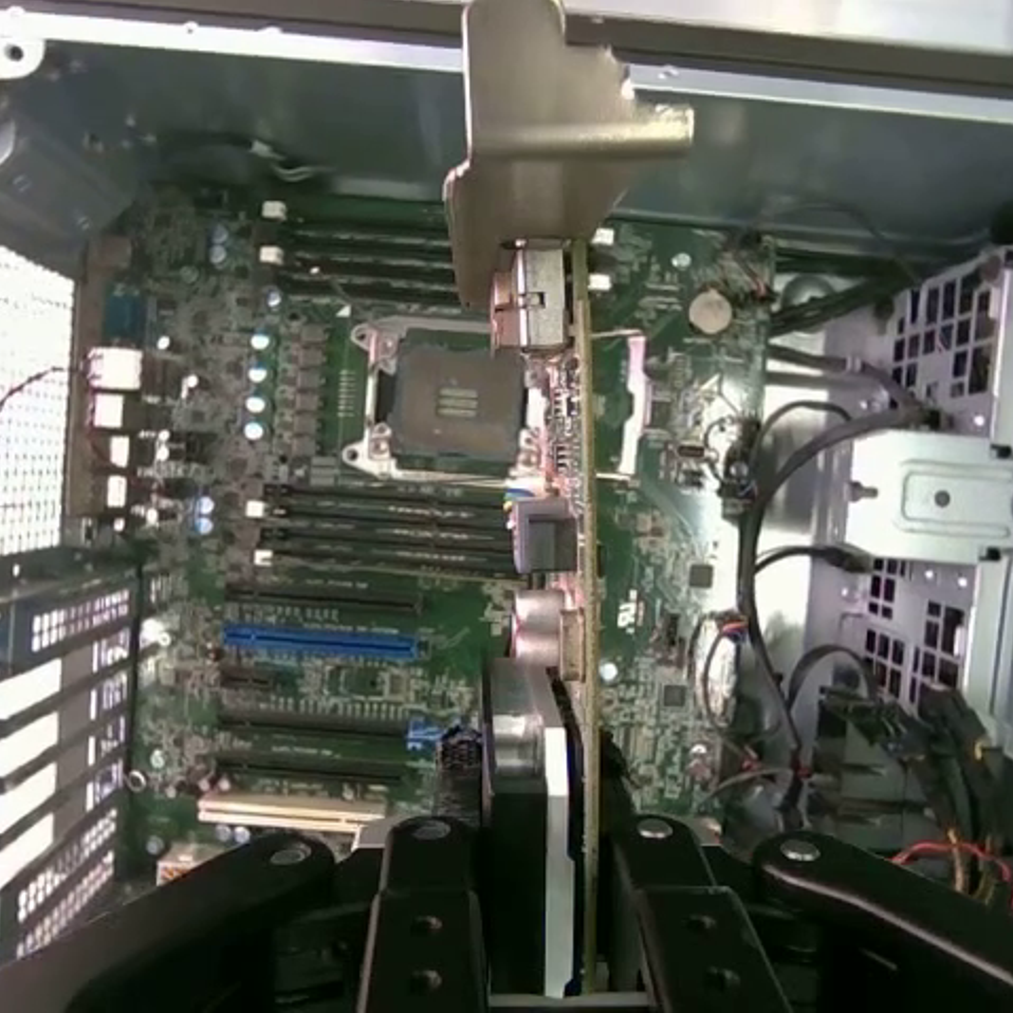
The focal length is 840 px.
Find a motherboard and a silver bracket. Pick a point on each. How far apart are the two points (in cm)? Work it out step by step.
Motherboard: at (337, 462), depth ≈ 38.9 cm
Silver bracket: at (933, 495), depth ≈ 31.2 cm
Gap in the image plane ≈ 24.0 cm
Depth gap = 38.9 − 31.2 = 7.7 cm
Distance = √(gap in the image plane² + depth gap²) = √(24.0² + 7.7²) = 25.2 cm
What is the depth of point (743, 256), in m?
0.39
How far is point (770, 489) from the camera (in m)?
0.36
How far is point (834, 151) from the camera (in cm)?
28.2
